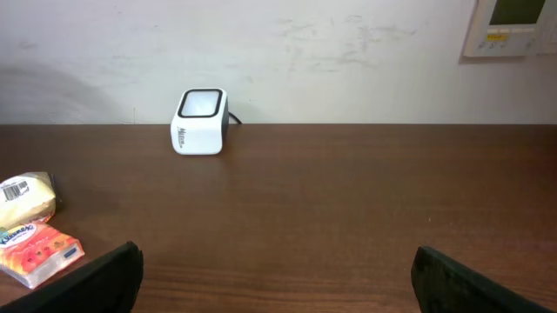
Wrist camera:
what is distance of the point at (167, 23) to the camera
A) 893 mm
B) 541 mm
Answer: B
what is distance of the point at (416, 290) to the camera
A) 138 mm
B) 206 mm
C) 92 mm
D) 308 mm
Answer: C
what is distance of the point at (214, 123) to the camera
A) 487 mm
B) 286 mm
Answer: A
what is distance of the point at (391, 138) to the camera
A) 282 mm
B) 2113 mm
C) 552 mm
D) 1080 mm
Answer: C
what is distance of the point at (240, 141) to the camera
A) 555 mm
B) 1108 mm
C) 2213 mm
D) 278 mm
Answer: A
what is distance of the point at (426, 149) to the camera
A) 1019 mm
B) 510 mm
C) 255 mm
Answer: B
